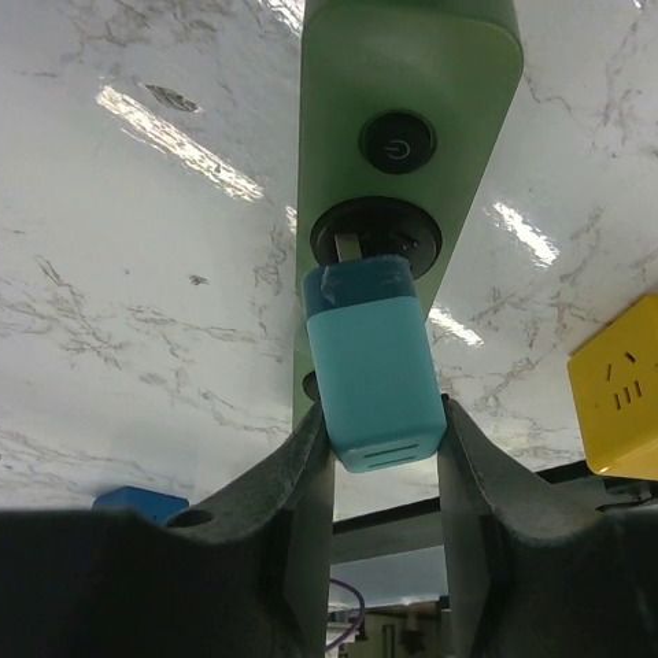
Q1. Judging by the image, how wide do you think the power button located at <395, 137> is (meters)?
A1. 0.016 meters

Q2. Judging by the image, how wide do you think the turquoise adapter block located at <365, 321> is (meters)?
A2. 0.026 meters

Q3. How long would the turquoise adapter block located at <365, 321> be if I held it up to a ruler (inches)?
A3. 1.9 inches

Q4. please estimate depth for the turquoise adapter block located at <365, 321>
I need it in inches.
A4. 4.9 inches

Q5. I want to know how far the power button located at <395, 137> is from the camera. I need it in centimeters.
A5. 12.0 centimeters

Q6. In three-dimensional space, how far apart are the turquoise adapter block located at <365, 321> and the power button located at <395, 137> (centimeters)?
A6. 4.2 centimeters

